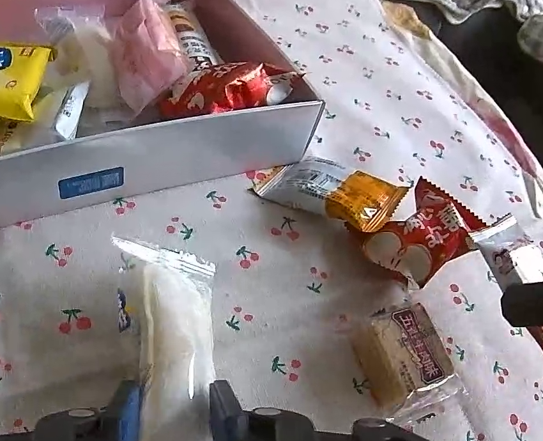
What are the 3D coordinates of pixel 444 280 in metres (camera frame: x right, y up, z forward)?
(0.099, -0.031, 0.256)

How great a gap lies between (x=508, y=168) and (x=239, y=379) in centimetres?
28.3

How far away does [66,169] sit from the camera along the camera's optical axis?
0.200 m

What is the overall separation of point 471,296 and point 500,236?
0.181 ft

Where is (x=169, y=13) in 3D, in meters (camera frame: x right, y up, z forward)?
(-0.065, 0.148, 0.310)

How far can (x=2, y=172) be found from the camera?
18.3 centimetres

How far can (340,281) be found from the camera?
236 millimetres

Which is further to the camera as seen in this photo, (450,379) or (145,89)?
(145,89)

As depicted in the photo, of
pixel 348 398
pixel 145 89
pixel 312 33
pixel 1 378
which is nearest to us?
pixel 1 378

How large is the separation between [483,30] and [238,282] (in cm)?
55.8

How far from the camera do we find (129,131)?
20.3cm

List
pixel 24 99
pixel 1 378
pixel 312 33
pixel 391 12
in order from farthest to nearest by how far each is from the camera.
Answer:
pixel 391 12
pixel 312 33
pixel 24 99
pixel 1 378

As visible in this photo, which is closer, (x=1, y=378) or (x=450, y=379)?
(x=1, y=378)

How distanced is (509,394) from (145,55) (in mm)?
267

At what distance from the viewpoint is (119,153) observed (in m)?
0.210

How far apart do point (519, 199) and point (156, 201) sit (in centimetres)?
26.1

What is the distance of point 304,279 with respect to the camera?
231 mm

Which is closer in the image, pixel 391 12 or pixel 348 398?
pixel 348 398

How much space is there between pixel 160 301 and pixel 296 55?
275 mm

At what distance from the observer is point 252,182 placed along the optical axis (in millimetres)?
265

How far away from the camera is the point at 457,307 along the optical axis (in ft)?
0.811

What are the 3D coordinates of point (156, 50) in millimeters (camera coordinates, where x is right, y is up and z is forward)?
(-59, 94, 244)

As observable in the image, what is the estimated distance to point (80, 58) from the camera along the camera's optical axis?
268 millimetres
